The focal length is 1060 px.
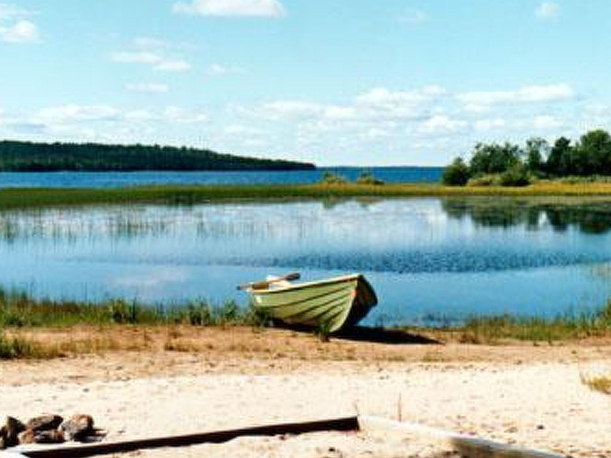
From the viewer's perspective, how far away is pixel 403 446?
7730mm

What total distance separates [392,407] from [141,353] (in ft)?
18.7

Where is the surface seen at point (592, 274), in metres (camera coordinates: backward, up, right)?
(-29.30, -1.26, 7.97)

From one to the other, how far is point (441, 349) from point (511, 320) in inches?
158

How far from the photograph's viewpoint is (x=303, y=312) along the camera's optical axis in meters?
19.7

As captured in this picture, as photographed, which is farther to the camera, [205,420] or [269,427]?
[205,420]

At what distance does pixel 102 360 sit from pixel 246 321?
251 inches

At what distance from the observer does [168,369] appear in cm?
1373

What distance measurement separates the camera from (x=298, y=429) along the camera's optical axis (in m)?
8.30

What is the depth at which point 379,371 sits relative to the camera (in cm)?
1353

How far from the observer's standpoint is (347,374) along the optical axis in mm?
13240

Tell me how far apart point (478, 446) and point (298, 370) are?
6.74 metres

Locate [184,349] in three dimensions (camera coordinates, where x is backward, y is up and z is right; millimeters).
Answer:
(-15960, -1827, -1837)

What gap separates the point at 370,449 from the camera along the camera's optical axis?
776 centimetres

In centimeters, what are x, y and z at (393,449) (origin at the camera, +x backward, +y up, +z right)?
(-769, -161, 64)

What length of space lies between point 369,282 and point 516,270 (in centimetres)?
506

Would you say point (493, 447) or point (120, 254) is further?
point (120, 254)

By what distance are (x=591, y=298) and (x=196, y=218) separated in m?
30.2

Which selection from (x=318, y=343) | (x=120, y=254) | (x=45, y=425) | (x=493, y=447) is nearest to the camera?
(x=493, y=447)

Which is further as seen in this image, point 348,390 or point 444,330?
point 444,330

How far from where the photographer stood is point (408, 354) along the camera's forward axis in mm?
16739

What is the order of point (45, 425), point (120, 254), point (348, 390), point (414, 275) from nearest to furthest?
1. point (45, 425)
2. point (348, 390)
3. point (414, 275)
4. point (120, 254)

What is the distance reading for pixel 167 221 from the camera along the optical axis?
50.3m
